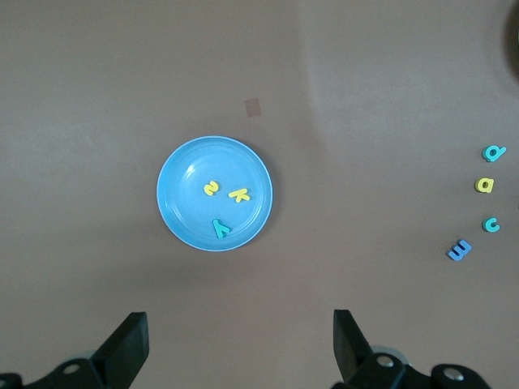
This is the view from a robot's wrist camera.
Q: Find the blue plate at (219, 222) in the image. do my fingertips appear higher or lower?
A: Lower.
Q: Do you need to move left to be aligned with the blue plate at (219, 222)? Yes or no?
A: Yes.
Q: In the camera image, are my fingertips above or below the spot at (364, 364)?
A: Above.
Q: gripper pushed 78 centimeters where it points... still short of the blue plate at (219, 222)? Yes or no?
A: No.
